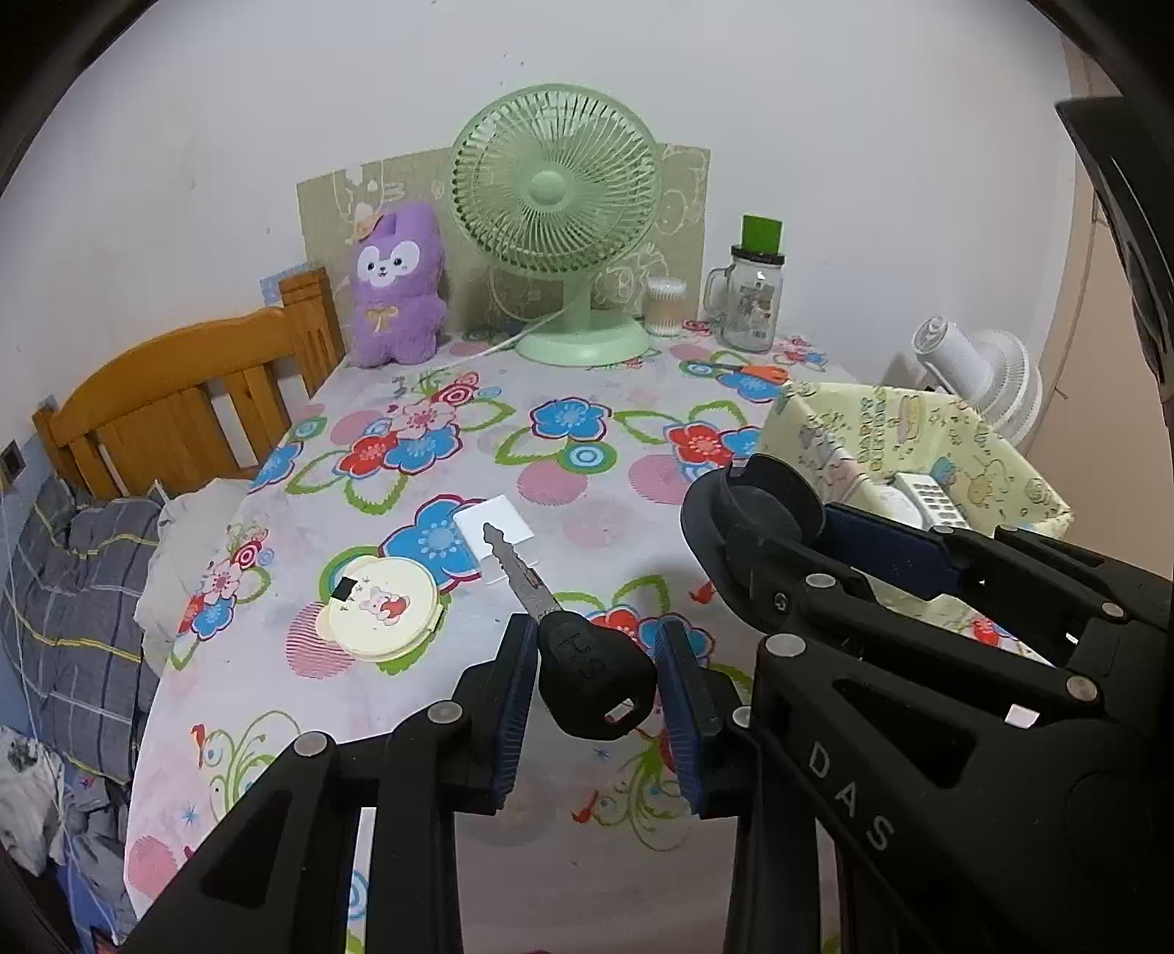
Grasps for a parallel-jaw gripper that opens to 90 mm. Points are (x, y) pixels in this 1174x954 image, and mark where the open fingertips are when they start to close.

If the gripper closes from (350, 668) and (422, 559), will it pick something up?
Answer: Yes

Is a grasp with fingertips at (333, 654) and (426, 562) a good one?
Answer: Yes

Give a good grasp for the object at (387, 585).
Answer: [[324, 644], [446, 574]]

